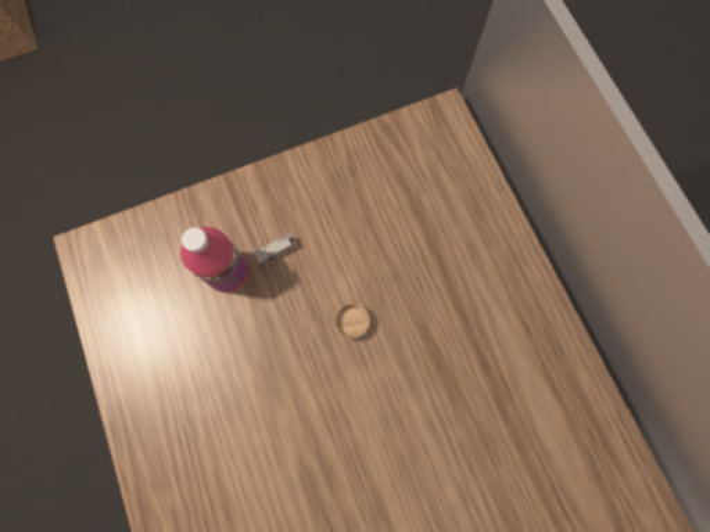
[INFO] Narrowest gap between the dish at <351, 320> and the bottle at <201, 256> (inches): 6 inches
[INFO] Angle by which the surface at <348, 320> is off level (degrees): 0°
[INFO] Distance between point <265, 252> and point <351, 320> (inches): 7 inches
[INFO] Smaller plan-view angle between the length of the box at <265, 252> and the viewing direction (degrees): 62°
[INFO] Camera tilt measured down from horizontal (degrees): 75°
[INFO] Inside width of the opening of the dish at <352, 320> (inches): 2 inches
